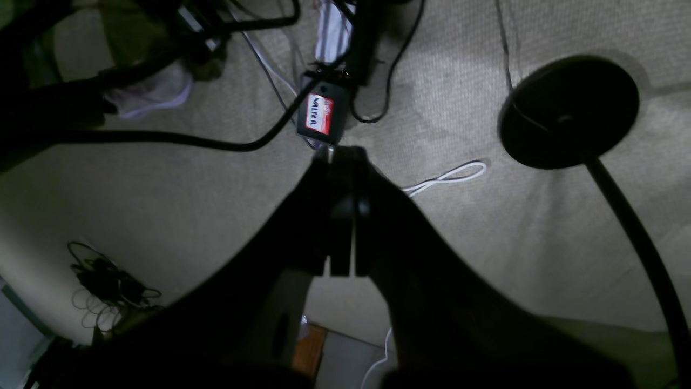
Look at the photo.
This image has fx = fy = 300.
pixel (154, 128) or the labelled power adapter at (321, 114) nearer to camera the labelled power adapter at (321, 114)
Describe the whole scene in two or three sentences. The camera looks down past a dark gripper at a dimly lit, greyish-beige fabric-like surface. Black cables and thin cords lie across it, along with a small black box bearing a red and white label and a round black base with a rod attached. A tangle of dark wires sits near the lower left, and some patterned cloth shows at the upper left.
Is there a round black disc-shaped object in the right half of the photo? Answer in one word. Yes
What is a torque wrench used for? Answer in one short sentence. It tightens a nut or bolt to a set amount of turning force.
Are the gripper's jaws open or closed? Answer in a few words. They look closed, or nearly so.
